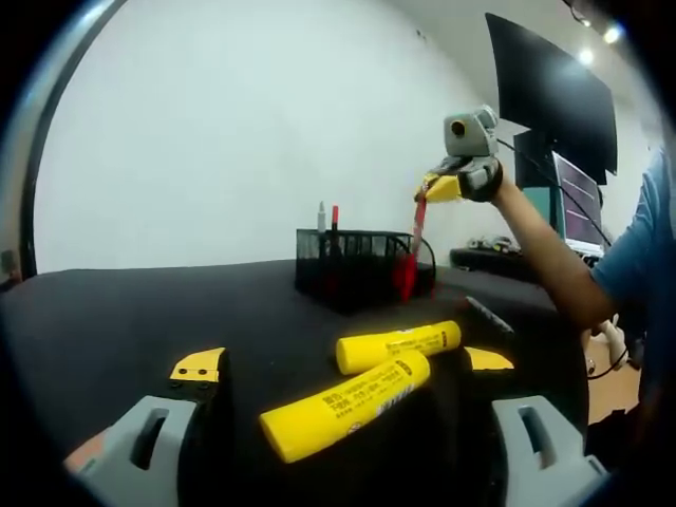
I need to know if the red pen at (410, 259) is closer than 40 cm to the camera. Answer yes or no.
yes
So how far away from us is point (288, 343) in this picture? In centimetres, please.
19.0
Length of the straight line joining point (373, 434) and the red pen at (410, 259)? In centimetres, please.
19.3
What depth would a depth sensor at the camera report for point (432, 214)? In centimetres, please.
108.6
Which is closer: point (437, 164), point (242, 424)?
point (242, 424)
